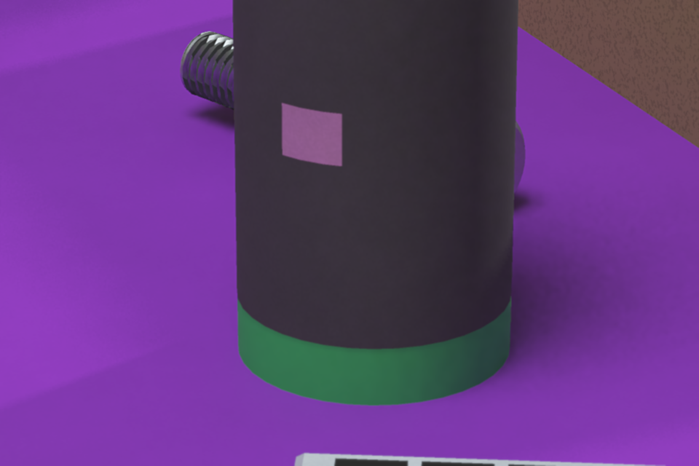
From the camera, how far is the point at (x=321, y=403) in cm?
75.3
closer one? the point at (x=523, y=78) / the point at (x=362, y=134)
point at (x=362, y=134)
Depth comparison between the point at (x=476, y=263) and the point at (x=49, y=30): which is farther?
point at (x=49, y=30)
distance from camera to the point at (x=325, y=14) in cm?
71.5
